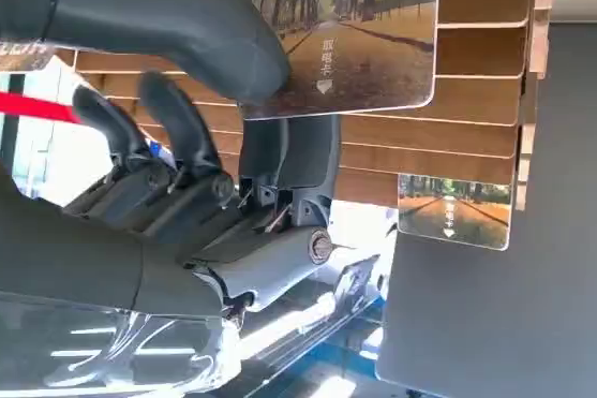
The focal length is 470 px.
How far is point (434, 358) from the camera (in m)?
0.262
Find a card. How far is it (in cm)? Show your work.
Position in the image: (454, 210)
Endpoints: (397, 205), (510, 218)
Apparent size = sqrt((510 - 397)**2 + (218 - 205)**2) = 114 px
Actual size ~ 5.4 cm
Distance = focal length * actual size / apparent size = 470 * 5.4 / 114 = 22.3 cm
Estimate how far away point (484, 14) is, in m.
0.124
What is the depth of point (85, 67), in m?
0.230
